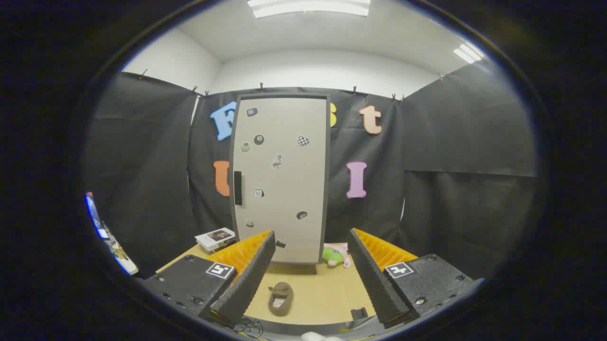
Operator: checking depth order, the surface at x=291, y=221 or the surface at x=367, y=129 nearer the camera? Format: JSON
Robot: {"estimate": "surface at x=291, y=221"}
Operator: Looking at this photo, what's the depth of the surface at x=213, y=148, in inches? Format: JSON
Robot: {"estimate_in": 43}
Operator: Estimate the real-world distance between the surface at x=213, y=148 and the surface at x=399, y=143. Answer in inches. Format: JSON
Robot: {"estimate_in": 62}
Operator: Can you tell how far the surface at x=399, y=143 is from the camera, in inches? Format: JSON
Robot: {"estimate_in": 44}
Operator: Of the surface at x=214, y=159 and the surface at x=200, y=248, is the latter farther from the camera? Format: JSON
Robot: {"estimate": false}
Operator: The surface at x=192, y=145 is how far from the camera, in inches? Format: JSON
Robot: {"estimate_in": 41}
